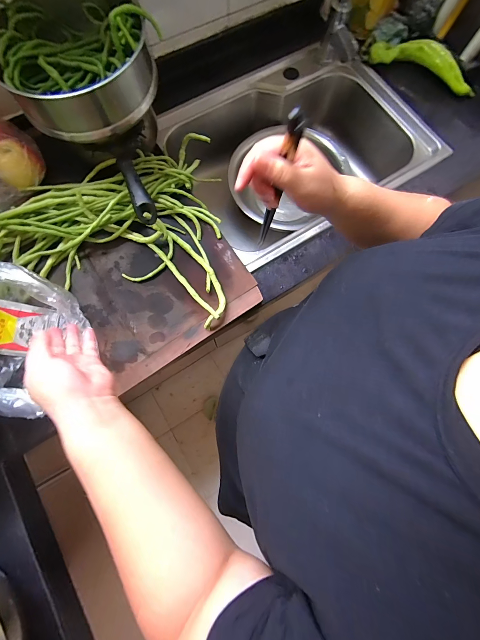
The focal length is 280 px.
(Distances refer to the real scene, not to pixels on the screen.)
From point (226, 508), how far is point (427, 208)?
0.521 metres

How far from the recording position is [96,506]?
0.864 ft

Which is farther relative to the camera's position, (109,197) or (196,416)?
(196,416)

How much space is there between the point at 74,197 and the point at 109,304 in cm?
19.9

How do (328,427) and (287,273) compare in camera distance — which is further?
(287,273)

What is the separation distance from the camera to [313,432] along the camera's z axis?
20.7 cm

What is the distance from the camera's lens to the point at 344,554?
16.8 cm

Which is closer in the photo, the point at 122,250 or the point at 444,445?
the point at 444,445

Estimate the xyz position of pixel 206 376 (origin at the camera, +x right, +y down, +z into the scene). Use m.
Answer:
(-0.157, 0.249, 1.303)

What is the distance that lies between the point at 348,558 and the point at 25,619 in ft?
1.714

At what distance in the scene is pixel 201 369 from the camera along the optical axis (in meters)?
1.306

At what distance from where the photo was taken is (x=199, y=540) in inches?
10.42

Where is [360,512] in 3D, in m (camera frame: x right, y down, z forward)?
(0.067, 0.107, 0.171)

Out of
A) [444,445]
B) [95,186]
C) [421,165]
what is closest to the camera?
[444,445]

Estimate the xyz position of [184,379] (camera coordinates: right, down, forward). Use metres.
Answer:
(-0.253, 0.256, 1.285)

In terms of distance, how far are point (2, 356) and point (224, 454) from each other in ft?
1.209

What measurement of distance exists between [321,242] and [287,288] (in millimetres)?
124

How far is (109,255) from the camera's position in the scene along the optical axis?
512 mm

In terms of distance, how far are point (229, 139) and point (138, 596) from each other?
33.71 inches

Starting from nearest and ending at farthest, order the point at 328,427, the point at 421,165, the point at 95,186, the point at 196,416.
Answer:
1. the point at 328,427
2. the point at 95,186
3. the point at 421,165
4. the point at 196,416

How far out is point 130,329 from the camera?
1.606ft

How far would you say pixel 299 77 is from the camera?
65.4 cm

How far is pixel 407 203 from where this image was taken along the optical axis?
0.342m
